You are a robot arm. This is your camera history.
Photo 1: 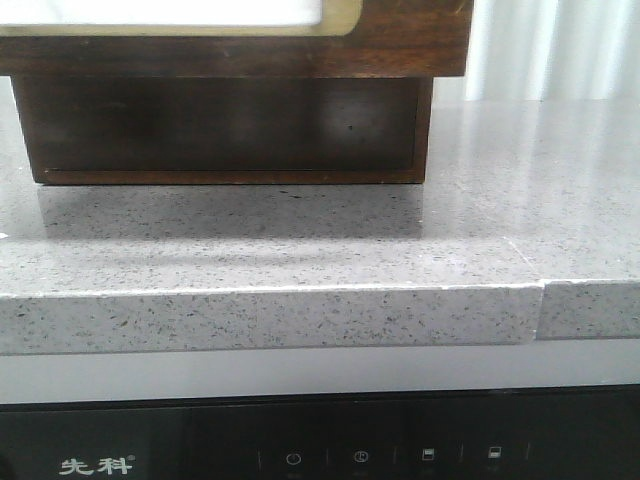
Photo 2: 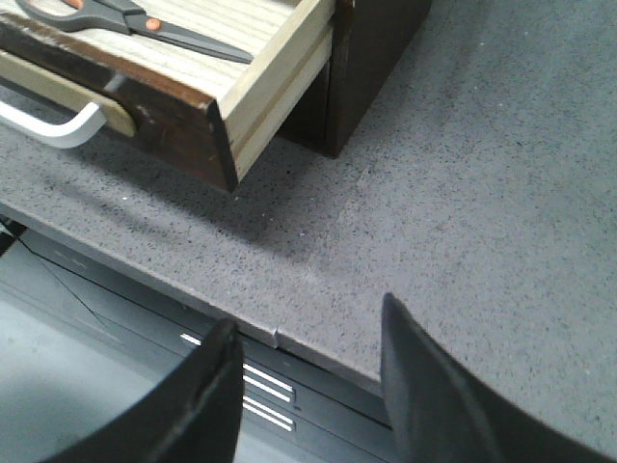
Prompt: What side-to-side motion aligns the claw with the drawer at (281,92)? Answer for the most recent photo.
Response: Left by 2.0 cm

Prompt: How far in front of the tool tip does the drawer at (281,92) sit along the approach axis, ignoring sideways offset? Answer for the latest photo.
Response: 20.6 cm

